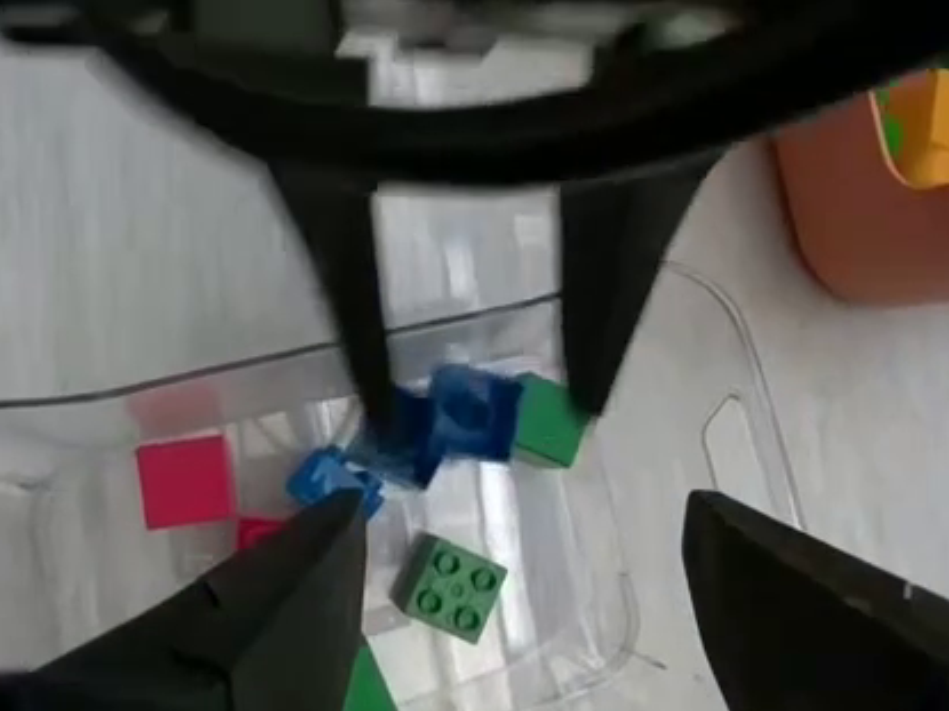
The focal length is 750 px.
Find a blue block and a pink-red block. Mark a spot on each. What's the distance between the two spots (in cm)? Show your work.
Blue block: at (456, 421), depth ≈ 29.2 cm
Pink-red block: at (184, 481), depth ≈ 25.8 cm
Offset across the image ≈ 9.7 cm
Depth offset = 29.2 - 25.8 = 3.4 cm
Total distance = √(offset across the image² + depth offset²) = √(9.7² + 3.4²) = 10.3 cm
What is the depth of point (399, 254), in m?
0.323
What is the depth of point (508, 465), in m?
0.324
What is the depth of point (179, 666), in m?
0.060
